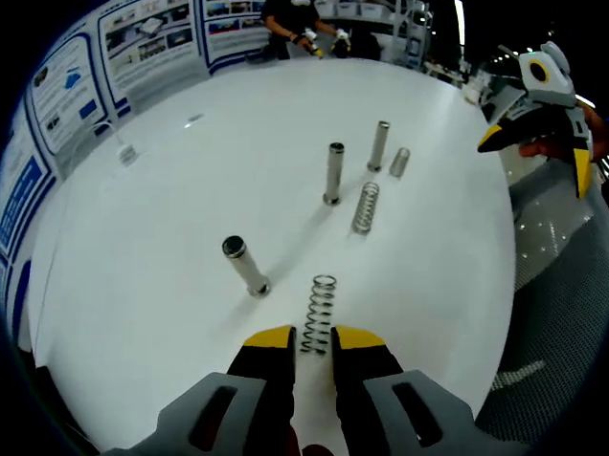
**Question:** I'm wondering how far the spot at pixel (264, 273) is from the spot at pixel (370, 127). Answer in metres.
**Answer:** approximately 0.272 m

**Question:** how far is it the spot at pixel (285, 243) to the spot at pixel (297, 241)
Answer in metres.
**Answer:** approximately 0.009 m

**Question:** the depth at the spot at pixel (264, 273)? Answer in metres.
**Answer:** approximately 0.145 m

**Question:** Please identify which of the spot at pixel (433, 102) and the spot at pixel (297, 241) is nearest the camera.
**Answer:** the spot at pixel (297, 241)

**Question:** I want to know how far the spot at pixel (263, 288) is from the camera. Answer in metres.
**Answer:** approximately 0.133 m

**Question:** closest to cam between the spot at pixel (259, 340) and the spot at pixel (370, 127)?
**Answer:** the spot at pixel (259, 340)

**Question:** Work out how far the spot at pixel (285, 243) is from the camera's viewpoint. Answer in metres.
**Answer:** approximately 0.160 m

